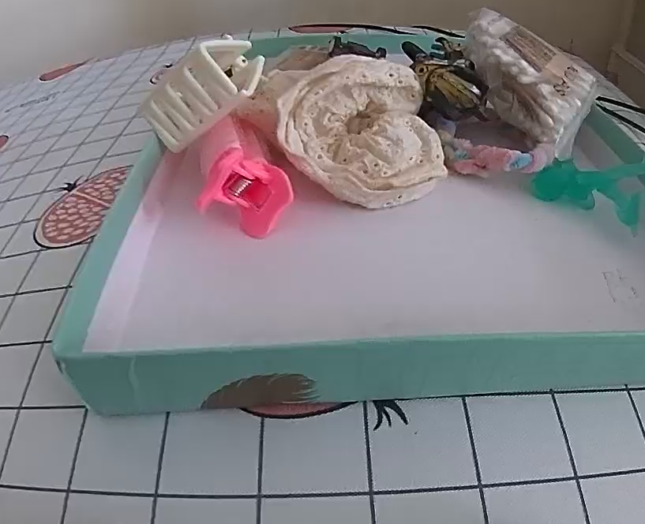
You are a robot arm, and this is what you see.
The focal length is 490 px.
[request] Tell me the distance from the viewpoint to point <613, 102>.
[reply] It's roughly 33.0 centimetres from the lens.
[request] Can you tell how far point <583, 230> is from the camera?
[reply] Maybe 19.2 centimetres.
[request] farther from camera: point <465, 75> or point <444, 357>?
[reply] Point <465, 75>, by depth.
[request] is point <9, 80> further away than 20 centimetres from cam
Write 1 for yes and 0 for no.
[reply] 1
